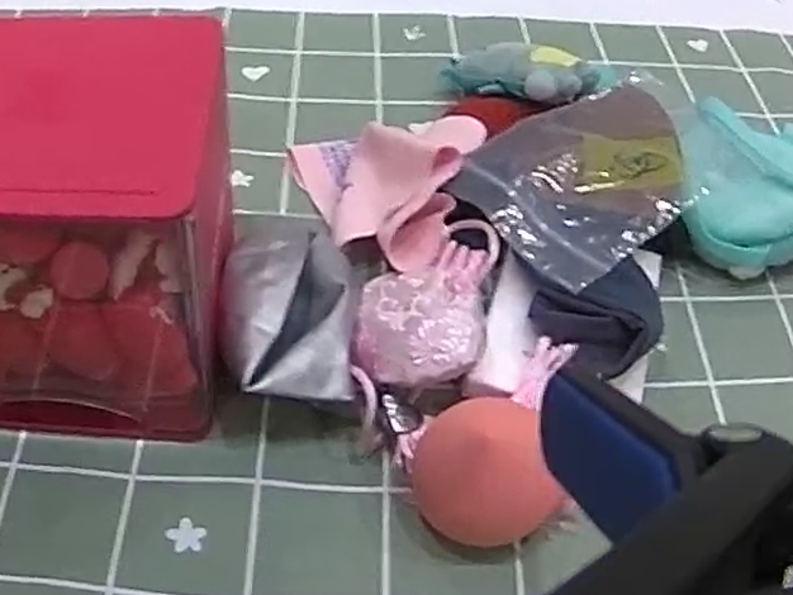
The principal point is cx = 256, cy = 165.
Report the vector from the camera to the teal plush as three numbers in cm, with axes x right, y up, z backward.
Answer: 23.6, -2.3, -40.2
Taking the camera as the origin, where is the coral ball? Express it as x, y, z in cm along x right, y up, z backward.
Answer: 7.5, -10.7, -30.0
